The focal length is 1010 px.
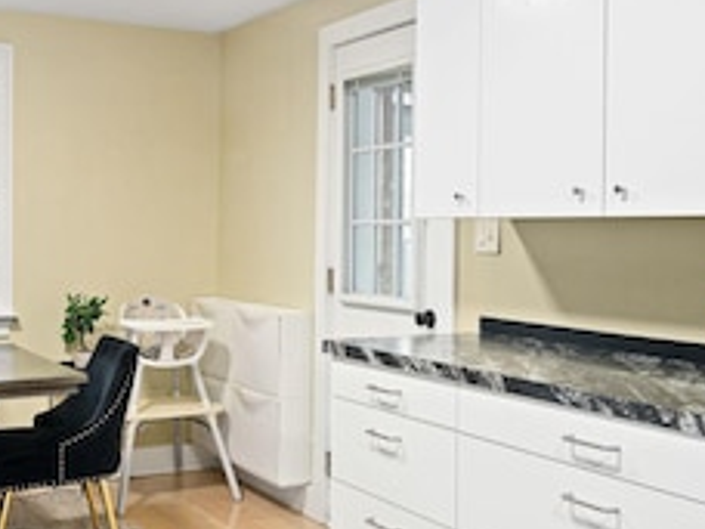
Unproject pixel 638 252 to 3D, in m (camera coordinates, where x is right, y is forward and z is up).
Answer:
(0.80, 2.98, 0.03)

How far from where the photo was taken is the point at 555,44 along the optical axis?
275 centimetres

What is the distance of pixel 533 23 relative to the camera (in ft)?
9.25

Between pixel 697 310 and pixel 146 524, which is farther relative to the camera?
pixel 146 524

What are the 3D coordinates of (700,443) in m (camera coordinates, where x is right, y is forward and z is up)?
(0.65, 1.97, -0.34)

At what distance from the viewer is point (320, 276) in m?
4.50

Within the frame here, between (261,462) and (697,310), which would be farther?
(261,462)

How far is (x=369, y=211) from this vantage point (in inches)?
169

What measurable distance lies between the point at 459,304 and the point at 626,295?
79 centimetres

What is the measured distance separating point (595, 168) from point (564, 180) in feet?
0.34

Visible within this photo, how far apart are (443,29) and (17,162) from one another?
2.63m

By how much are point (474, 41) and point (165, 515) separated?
8.46 ft

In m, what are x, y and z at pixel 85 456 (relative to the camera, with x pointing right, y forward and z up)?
(-0.97, 3.56, -0.70)

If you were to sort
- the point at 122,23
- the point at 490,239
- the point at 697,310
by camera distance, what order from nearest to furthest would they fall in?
the point at 697,310
the point at 490,239
the point at 122,23

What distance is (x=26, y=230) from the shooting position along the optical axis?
16.2 feet

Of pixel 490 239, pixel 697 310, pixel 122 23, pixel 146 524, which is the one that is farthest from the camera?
pixel 122 23

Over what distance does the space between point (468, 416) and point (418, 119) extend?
1.09 meters

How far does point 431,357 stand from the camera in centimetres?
278

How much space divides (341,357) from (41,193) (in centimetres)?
253

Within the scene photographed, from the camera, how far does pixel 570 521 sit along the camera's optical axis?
2245 millimetres

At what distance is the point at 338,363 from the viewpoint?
308 cm

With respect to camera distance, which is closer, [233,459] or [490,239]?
[490,239]

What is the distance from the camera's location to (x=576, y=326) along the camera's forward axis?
3.18 m
